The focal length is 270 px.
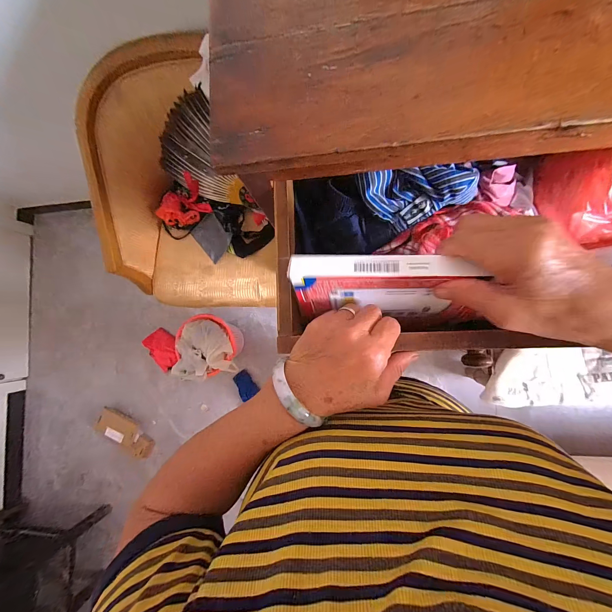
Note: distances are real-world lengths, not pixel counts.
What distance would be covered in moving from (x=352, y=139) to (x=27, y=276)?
2177 millimetres

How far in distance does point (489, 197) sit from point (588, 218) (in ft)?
0.307

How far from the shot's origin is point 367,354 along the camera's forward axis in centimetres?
21.7

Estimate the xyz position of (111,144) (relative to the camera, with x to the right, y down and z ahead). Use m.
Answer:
(-0.563, -0.466, 0.783)

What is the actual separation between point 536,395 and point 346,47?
1.190m

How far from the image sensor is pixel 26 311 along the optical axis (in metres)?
1.603

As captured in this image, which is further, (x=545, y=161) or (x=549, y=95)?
(x=545, y=161)

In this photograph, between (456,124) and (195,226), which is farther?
(195,226)

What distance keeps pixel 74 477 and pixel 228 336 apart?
1231 mm

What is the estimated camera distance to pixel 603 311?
0.159m

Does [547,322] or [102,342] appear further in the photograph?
[102,342]

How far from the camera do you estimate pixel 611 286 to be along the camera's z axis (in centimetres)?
15.9

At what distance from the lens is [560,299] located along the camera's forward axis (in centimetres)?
16.5

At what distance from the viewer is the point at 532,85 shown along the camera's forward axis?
20.3 cm

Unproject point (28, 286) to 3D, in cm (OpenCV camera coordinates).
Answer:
(-163.8, -11.4, 159.6)

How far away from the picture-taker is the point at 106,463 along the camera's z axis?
1428mm

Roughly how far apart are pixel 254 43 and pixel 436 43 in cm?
15.0

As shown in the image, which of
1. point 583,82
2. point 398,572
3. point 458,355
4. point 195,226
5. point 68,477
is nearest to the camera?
point 398,572

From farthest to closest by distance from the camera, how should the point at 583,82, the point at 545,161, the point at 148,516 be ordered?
1. the point at 545,161
2. the point at 148,516
3. the point at 583,82

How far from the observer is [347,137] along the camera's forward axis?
22.3 centimetres

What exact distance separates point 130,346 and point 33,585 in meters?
0.968

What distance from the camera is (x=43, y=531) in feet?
4.519

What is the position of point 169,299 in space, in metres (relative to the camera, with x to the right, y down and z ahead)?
(-0.496, -0.023, 0.982)
